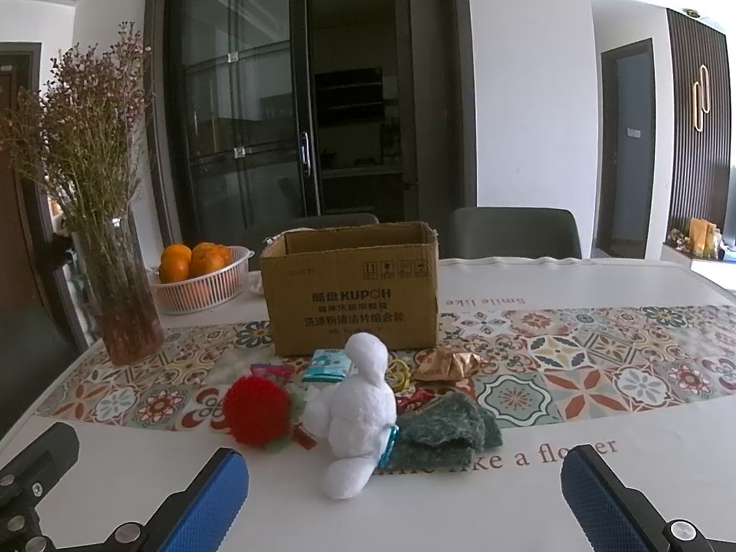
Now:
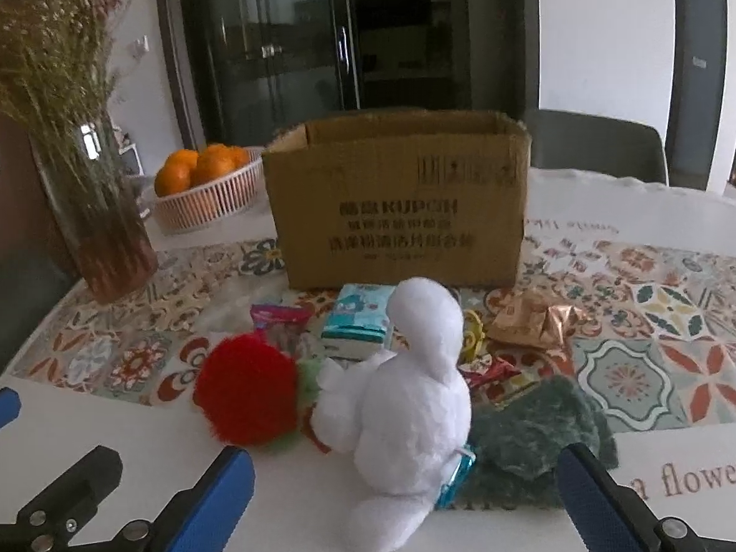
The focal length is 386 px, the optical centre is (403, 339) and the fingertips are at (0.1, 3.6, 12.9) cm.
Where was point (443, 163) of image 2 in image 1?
[380, 264]
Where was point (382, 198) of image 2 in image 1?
[340, 289]
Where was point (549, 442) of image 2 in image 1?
[447, 425]
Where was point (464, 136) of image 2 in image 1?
[393, 246]
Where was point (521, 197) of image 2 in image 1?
[433, 284]
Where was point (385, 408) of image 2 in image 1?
[345, 403]
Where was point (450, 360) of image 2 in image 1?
[380, 373]
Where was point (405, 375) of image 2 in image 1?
[355, 384]
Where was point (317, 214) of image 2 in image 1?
[297, 301]
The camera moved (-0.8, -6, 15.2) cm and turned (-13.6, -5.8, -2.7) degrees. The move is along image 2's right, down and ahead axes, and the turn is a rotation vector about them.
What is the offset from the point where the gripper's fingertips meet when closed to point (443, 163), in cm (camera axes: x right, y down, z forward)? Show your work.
Match in image 1: (380, 264)
Lens distortion: too large to triangulate
Depth ≈ 28.7 cm
Right of the camera ≈ 3.3 cm
Down from the camera ≈ -14.2 cm
From the fingertips = (right, down, depth) − fingertips = (3.3, -14.2, 28.7) − (0.1, 3.6, 12.9) = (3.2, -17.8, 15.8) cm
Between the fingers? no
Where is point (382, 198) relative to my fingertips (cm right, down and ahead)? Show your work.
Match in image 1: (340, 289)
Lens distortion: small
Corrected for the turn = (340, 289) rotated by (13.6, 5.8, 2.7) degrees = (382, 190)
Disparity in y = 190 − 198 = -8 px, too small to triangulate
Depth ≈ 31.2 cm
Right of the camera ≈ -1.8 cm
Down from the camera ≈ -12.0 cm
From the fingertips = (right, down, depth) − fingertips = (-1.8, -12.0, 31.2) − (0.1, 3.6, 12.9) = (-1.9, -15.6, 18.3) cm
Between the fingers? no
